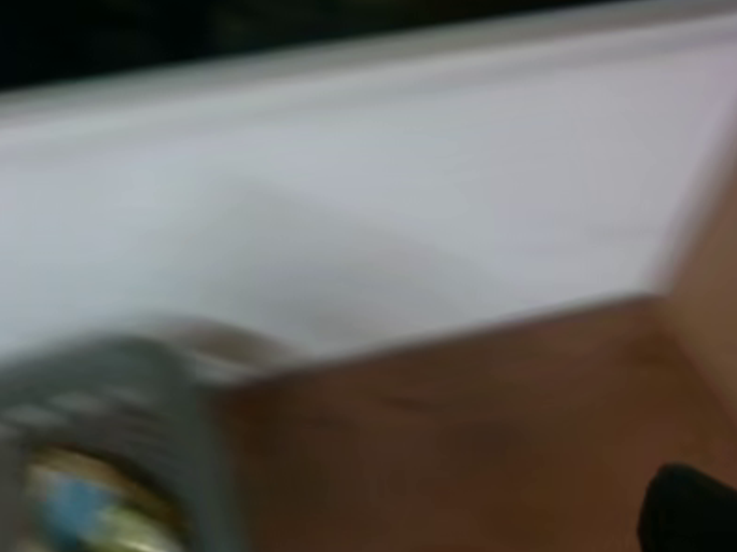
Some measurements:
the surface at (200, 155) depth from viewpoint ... 51.5 cm
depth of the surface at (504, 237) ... 69.7 cm
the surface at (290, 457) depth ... 66.9 cm
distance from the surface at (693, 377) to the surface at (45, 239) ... 73.0 cm
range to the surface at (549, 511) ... 63.3 cm
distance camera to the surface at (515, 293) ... 77.4 cm
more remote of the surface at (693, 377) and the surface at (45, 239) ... the surface at (693, 377)
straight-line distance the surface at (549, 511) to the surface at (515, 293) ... 26.2 cm
